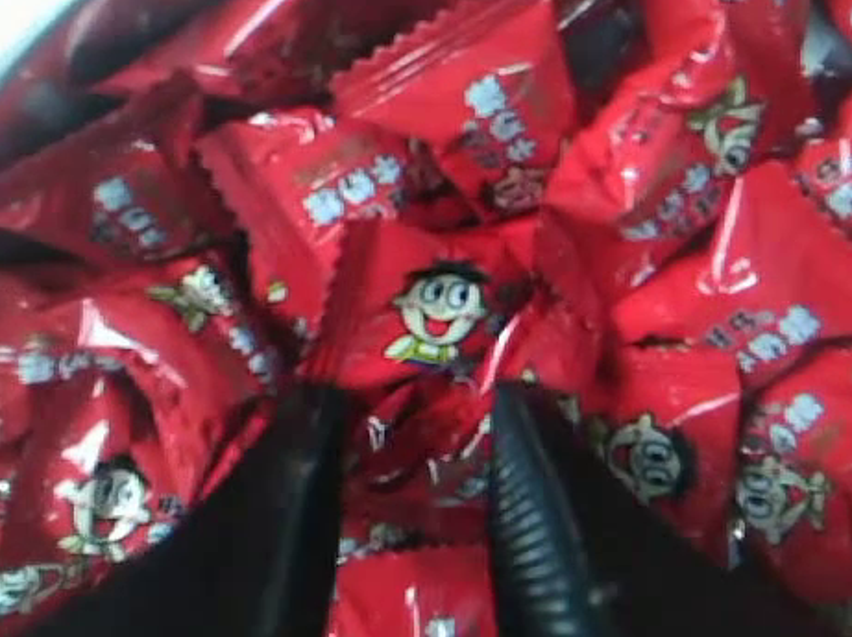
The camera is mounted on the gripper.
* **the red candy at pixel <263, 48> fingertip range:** 5.6 centimetres
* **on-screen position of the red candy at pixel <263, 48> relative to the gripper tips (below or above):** above
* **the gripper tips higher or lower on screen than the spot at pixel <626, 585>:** higher
